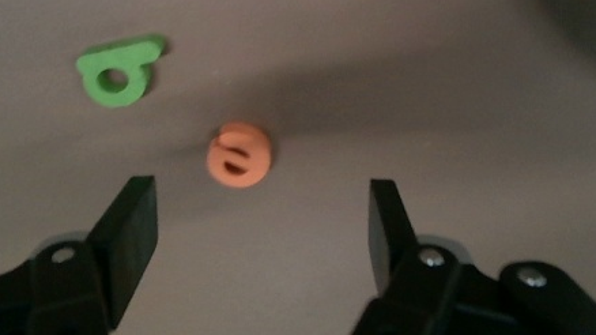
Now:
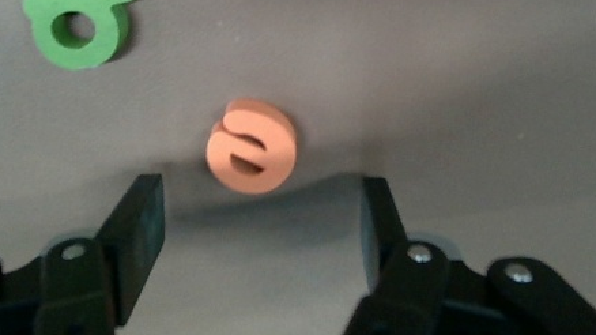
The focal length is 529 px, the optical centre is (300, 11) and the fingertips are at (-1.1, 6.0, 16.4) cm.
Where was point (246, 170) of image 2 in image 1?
[235, 172]
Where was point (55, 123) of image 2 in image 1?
[97, 142]
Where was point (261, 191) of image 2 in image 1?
[246, 186]
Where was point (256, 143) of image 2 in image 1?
[242, 153]
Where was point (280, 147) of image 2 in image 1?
[259, 155]
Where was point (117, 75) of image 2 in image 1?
[143, 109]
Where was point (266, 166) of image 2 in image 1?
[249, 169]
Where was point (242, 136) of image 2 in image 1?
[232, 149]
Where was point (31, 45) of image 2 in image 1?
[82, 92]
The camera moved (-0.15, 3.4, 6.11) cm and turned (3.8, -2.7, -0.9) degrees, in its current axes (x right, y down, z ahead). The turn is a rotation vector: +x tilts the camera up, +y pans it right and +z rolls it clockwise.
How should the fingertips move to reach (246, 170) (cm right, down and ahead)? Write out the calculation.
Match in image 1: (235, 172)
Lens distortion: small
Corrected for the turn = (235, 172) rotated by (-3.8, 2.7, 0.9) degrees = (256, 209)
Shift in y = 209 - 170 = 39 px
Pixels from centre = 209 - 11 = 198 px
Depth = (focal length × move down - pixels from centre × move ahead) / shift = (529 × 3.4 - 198 × 6.11) / 39 = (1798.6 - 1209.78) / 39 = 588.82 / 39 = 15.1 cm
Right of the camera = (x - centre x) × depth / focal length = (246 - 300) × 15.1 / 529 = -1.5 cm
Down from the camera = (y - centre y) × depth / focal length = (170 - 11) × 15.1 / 529 = 4.5 cm
Offset = (right, down, depth) - fingertips = (-1.5, 4.5, 15.1) - (-1.1, 6.0, 16.4) = (-0.4, -1.5, -1.3) cm
Between the fingers? maybe
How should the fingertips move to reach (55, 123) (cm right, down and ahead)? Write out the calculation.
Match in image 1: (97, 142)
Lens distortion: small
Corrected for the turn = (97, 142) rotated by (-3.8, 2.7, 0.9) degrees = (119, 174)
Shift in x = 119 - 55 = 64 px
Pixels from centre = 119 - 300 = -181 px
Depth = (focal length × move right - pixels from centre × move ahead) / shift = (529 × (-0.15) - (-181) × 6.11) / 64 = (-79.35 - (-1105.91)) / 64 = 1026.56 / 64 = 16.0 cm
Right of the camera = (x - centre x) × depth / focal length = (55 - 300) × 16.0 / 529 = -7.4 cm
Down from the camera = (y - centre y) × depth / focal length = (123 - 11) × 16.0 / 529 = 3.4 cm
Offset = (right, down, depth) - fingertips = (-7.4, 3.4, 16.0) - (-1.1, 6.0, 16.4) = (-6.3, -2.6, -0.4) cm
Between the fingers? no
